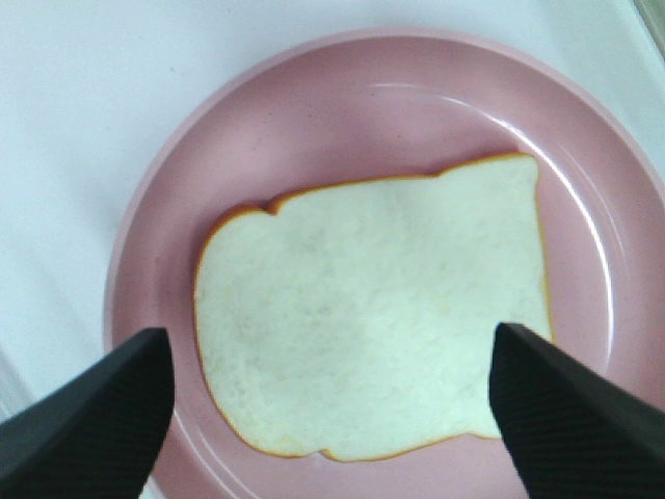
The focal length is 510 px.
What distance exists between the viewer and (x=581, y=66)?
0.216m

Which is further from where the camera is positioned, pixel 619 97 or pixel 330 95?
pixel 619 97

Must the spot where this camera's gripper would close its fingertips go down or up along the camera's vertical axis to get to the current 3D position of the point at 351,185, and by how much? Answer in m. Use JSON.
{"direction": "up", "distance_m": 0.046}

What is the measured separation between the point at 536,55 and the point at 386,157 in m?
0.078

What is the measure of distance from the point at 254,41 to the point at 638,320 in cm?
18.4

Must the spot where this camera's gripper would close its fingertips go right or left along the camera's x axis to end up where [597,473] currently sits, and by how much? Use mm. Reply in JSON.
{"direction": "right", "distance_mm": 41}

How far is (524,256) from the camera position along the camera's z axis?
0.613 feet

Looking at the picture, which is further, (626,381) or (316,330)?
(626,381)

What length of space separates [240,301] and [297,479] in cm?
7.8

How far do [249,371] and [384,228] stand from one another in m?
0.070

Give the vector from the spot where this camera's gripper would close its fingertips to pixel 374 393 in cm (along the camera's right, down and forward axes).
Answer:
(1.6, 2.7, 6.1)

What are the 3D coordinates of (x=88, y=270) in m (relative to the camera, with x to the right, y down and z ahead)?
(-0.093, 0.017, 0.199)

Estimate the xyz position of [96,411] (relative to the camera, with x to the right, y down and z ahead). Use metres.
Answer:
(-0.038, 0.030, 0.084)

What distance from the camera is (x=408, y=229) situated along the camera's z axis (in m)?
0.183

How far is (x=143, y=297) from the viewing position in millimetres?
183

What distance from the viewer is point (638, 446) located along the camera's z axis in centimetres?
7.0

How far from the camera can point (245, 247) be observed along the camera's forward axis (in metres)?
0.181

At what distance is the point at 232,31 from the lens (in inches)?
7.95

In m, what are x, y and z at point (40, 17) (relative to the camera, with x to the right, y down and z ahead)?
(-0.109, -0.079, 0.195)

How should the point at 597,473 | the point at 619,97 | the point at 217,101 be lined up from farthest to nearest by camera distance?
the point at 619,97 > the point at 217,101 > the point at 597,473

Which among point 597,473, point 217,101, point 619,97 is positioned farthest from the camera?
point 619,97

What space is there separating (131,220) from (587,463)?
5.69 inches

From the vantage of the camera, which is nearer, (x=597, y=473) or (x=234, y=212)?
(x=597, y=473)

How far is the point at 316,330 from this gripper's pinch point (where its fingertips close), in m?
0.060

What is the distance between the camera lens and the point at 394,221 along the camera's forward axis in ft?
0.600

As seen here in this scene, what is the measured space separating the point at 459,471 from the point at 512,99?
14.7 centimetres

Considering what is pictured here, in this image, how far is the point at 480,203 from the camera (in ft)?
0.604
